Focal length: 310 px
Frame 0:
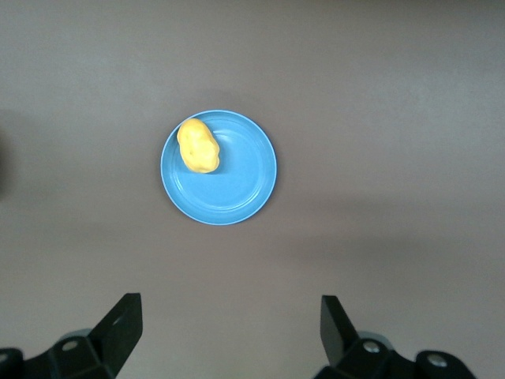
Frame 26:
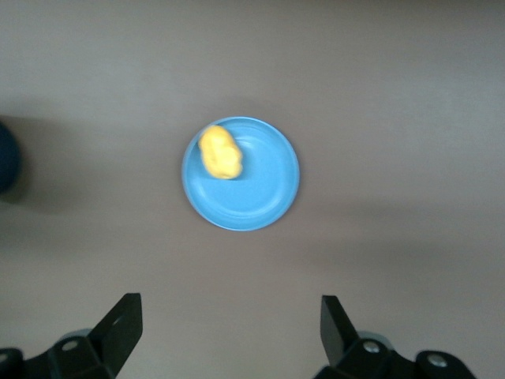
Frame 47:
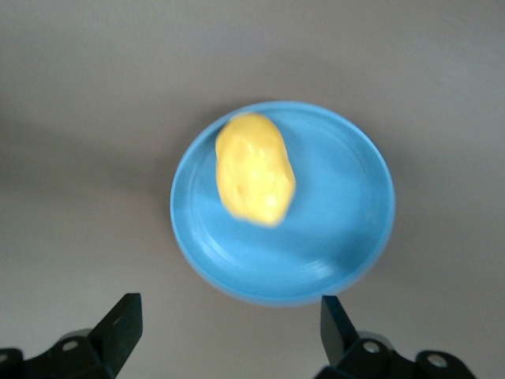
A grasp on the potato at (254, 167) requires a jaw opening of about 6 centimetres.
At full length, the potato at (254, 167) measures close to 8 centimetres.
